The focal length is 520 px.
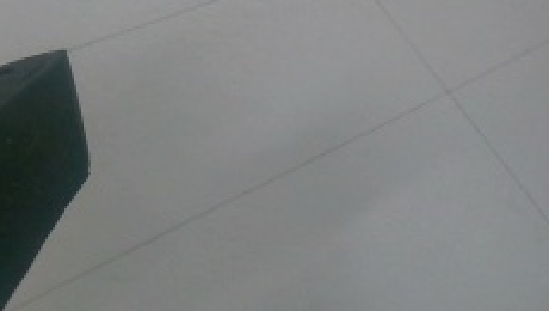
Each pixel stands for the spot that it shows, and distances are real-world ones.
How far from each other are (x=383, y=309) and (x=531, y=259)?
6.7 centimetres

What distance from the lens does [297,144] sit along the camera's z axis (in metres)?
0.22

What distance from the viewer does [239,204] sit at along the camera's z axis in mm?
207

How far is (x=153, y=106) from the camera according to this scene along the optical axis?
0.728ft

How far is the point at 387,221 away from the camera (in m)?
0.21

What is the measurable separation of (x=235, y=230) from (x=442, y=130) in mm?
103

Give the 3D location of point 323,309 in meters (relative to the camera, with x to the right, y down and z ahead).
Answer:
(0.018, 0.056, 0.194)

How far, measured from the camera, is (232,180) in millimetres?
211

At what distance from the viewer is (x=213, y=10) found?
0.25 metres

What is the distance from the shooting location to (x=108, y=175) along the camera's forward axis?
207 millimetres

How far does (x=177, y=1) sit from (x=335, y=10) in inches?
3.02

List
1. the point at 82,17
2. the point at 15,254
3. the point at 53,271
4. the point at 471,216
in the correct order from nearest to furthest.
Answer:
1. the point at 15,254
2. the point at 53,271
3. the point at 471,216
4. the point at 82,17

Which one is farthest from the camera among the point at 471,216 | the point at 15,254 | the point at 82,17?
the point at 82,17

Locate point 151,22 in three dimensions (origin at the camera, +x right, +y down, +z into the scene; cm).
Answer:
(-5.7, -6.2, 24.0)

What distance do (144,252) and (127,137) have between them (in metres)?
0.05

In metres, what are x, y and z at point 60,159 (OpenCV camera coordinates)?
(-0.033, 0.000, 0.083)

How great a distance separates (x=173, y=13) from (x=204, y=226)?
0.10 m

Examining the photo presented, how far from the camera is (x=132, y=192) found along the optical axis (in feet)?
0.67

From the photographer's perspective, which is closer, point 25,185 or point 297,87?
point 25,185

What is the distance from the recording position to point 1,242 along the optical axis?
0.07 meters

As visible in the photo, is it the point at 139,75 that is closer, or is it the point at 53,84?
the point at 53,84

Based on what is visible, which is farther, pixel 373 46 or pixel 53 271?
pixel 373 46

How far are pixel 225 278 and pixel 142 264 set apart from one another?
31 millimetres
